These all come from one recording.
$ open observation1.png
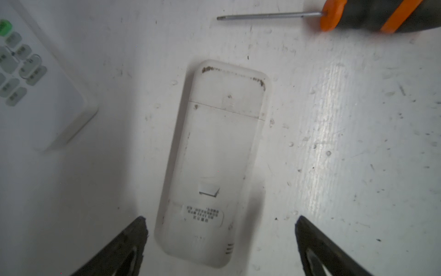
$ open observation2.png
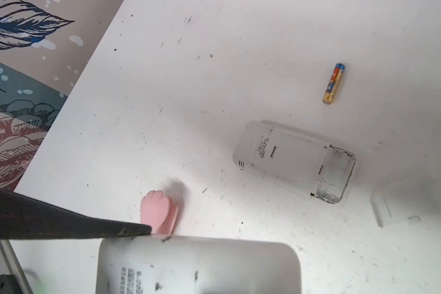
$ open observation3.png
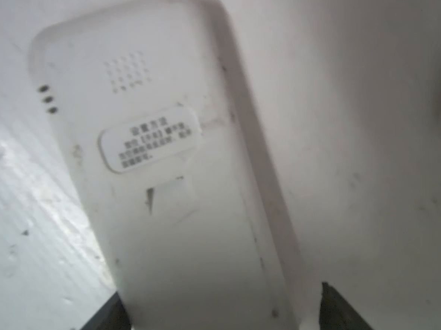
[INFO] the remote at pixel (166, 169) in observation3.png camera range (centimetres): 7.7
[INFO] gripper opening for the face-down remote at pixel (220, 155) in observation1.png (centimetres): 6.4
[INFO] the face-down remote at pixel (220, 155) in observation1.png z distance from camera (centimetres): 10.7
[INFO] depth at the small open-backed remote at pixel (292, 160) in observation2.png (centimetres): 27.0
